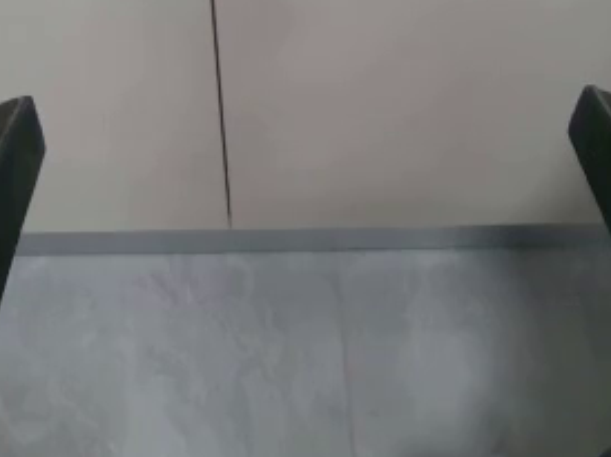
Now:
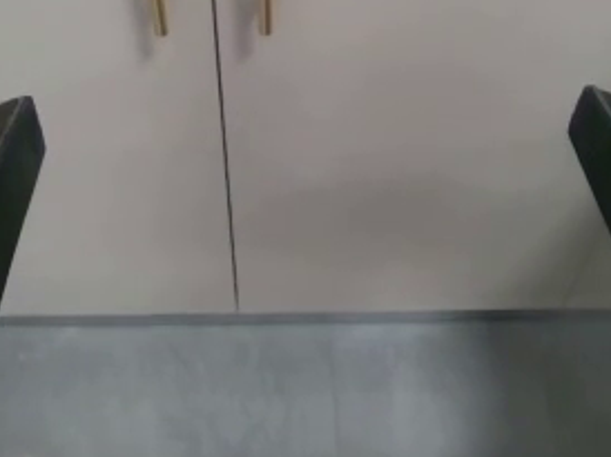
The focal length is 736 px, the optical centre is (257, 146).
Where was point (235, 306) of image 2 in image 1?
[227, 223]
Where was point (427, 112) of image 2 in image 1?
out of view
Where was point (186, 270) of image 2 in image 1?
[169, 171]
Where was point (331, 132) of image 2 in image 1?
out of view
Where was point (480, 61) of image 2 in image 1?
out of view
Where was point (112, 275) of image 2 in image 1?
[83, 177]
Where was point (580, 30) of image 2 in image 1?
out of view
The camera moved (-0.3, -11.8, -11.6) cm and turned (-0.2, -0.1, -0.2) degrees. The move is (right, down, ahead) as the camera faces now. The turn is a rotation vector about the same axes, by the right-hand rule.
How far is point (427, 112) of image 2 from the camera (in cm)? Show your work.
Match in image 1: out of view, so can't triangulate
Depth by eye ≈ 65.8 cm
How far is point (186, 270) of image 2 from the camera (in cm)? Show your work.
Match in image 1: (169, 171)
Lens distortion: small
With the camera's turn undone = (169, 171) rotated by (0.2, 0.1, 0.2) degrees = (170, 168)
Parallax in y = 168 - 270 = -102 px
Pixels from centre = 168 - 146 = 22 px
Depth = (focal length × move down - pixels from centre × move ahead) / parallax = (736 × (-11.8) - 22 × (-11.6)) / (-102) = (-8684.8 - (-255.2)) / (-102) = -8429.6 / (-102) = 82.6 cm
